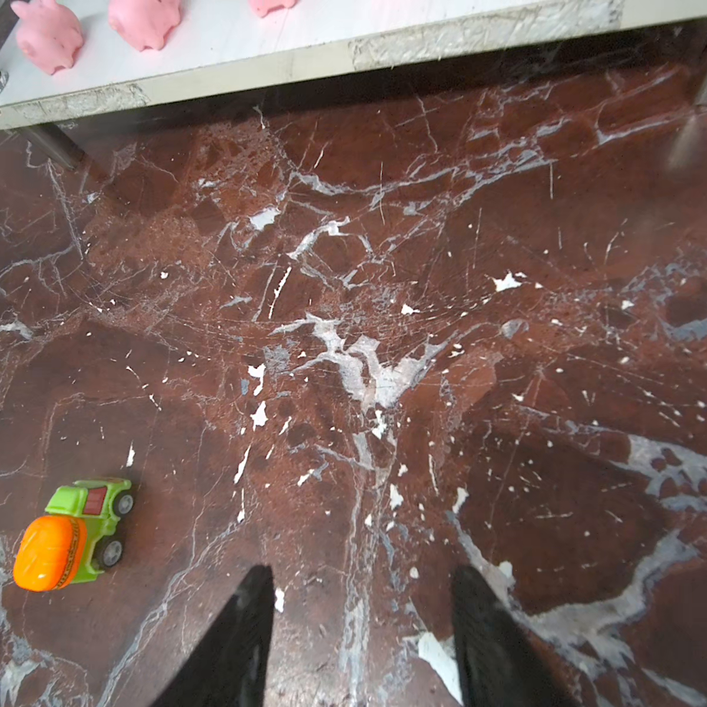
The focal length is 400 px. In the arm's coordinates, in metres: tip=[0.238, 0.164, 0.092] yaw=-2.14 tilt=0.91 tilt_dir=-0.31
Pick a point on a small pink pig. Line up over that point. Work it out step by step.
Small pink pig: at (51, 40)
Spot straight below the gripper: (414, 563)
Error right in the picture ~ -0.199 m
Error up in the picture ~ 0.286 m
Picture right, in the arm's axes = (cos(yaw), sin(yaw)) = (cos(-2.14), sin(-2.14)) = (-0.539, -0.842)
Picture up, in the arm's axes = (-sin(yaw), cos(yaw)) = (0.842, -0.539)
Move = error right * picture right + error up * picture up = -0.199 * (-0.539, -0.842) + 0.286 * (0.842, -0.539) = (0.348, 0.013) m
Goal = tip + move = (0.238, 0.164) + (0.348, 0.013) = (0.586, 0.177) m
Length of the move = sqrt(0.348**2 + 0.013**2) = 0.348 m
Already lined up (within 0.02 m)? 0.348 >= 0.02, so no
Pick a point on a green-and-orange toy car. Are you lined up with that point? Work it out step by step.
Green-and-orange toy car: at (67, 551)
Spot straight below the gripper: (414, 563)
Error right in the picture ~ -0.157 m
Error up in the picture ~ 0.005 m
Picture right, in the arm's axes = (cos(yaw), sin(yaw)) = (cos(-2.14), sin(-2.14)) = (-0.539, -0.842)
Picture up, in the arm's axes = (-sin(yaw), cos(yaw)) = (0.842, -0.539)
Move = error right * picture right + error up * picture up = -0.157 * (-0.539, -0.842) + 0.005 * (0.842, -0.539) = (0.089, 0.129) m
Goal = tip + move = (0.238, 0.164) + (0.089, 0.129) = (0.327, 0.293) m
Length of the move = sqrt(0.089**2 + 0.129**2) = 0.157 m
Lined up (within 0.02 m)? 0.157 >= 0.02, so no
